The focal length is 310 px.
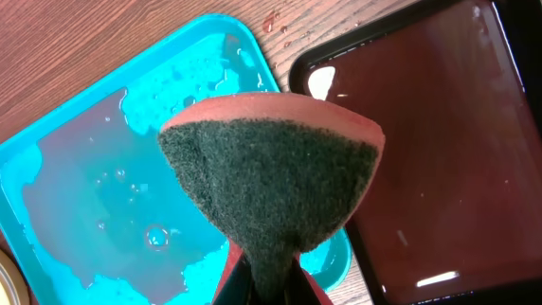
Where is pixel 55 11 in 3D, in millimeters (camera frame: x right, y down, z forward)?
(-251, -164, 352)

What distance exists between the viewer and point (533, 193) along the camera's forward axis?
267 mm

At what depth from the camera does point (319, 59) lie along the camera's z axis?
290mm

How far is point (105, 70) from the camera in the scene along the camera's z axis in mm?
348

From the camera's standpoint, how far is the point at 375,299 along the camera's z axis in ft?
1.005

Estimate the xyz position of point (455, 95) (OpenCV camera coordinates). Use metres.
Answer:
(0.161, -0.050, 0.270)

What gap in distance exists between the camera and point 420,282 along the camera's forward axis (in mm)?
299

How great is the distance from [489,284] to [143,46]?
16.53 inches

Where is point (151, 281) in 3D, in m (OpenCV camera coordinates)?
(-0.147, 0.159, 0.371)

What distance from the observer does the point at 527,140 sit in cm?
26.2

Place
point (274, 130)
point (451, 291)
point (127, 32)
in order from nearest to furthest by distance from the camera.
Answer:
point (274, 130)
point (451, 291)
point (127, 32)

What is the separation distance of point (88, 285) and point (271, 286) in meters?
0.424

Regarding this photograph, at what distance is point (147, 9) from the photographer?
0.326m

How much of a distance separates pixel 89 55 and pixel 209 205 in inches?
14.13

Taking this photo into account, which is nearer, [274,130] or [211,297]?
[274,130]

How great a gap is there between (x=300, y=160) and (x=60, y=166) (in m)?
0.411

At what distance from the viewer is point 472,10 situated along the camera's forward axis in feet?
0.849

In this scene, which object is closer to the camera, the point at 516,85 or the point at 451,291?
the point at 516,85

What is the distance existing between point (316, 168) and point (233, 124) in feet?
0.069

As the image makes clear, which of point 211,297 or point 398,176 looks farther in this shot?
point 211,297

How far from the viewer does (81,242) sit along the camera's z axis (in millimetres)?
387

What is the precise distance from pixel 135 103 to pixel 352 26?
0.789 feet

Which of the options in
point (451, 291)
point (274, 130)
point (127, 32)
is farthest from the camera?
point (127, 32)
